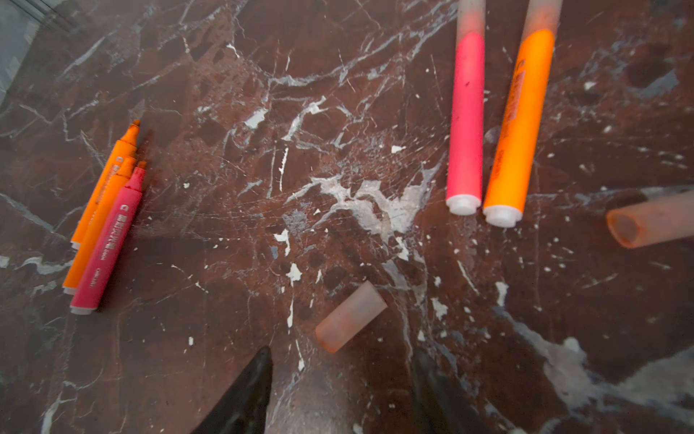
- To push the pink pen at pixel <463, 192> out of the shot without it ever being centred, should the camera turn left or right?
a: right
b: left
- b
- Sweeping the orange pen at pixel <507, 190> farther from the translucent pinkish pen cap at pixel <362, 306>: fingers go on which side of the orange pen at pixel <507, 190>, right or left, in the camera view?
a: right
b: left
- b
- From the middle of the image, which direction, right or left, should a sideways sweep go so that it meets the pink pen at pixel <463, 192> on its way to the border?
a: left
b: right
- b
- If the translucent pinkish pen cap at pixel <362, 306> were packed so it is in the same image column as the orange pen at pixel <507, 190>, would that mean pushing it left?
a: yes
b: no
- b
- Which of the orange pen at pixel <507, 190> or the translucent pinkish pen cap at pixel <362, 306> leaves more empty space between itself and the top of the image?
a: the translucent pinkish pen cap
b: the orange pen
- a
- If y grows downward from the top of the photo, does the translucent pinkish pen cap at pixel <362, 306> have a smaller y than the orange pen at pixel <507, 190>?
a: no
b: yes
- a
